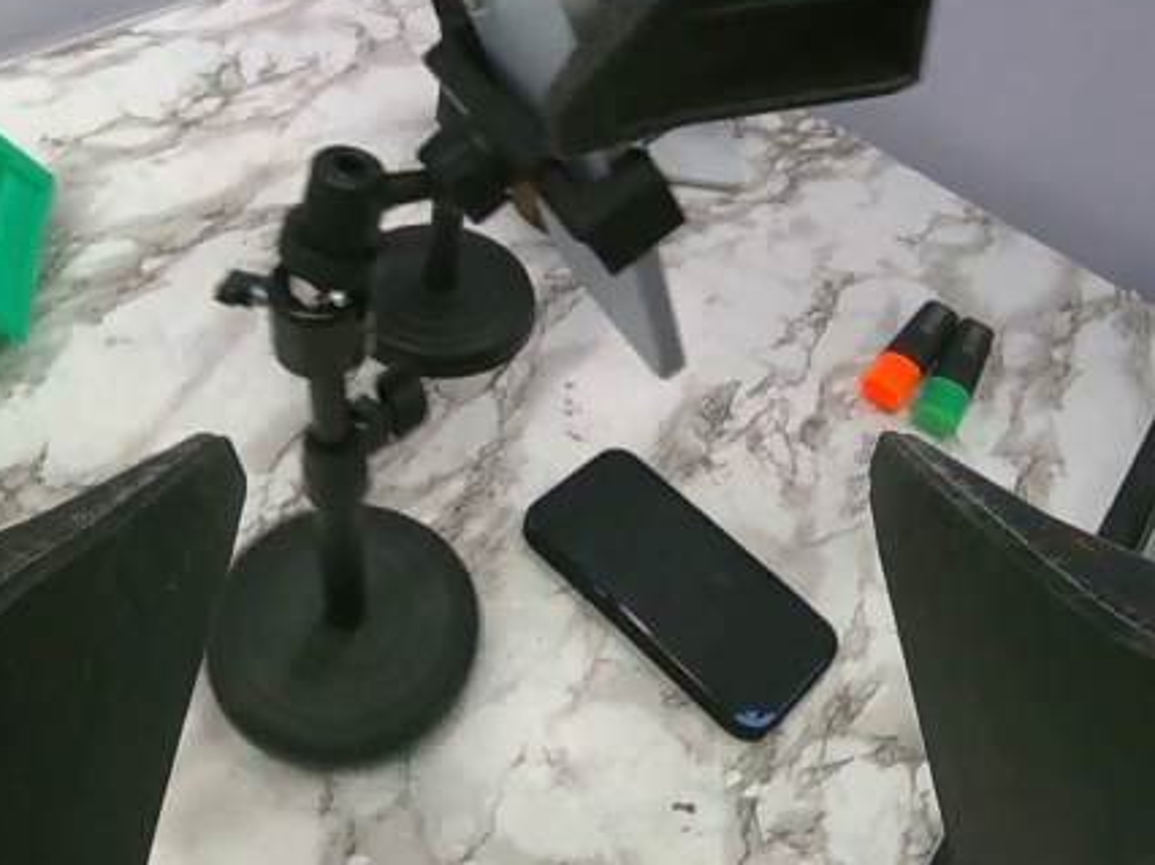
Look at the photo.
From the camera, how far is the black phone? 0.503 metres
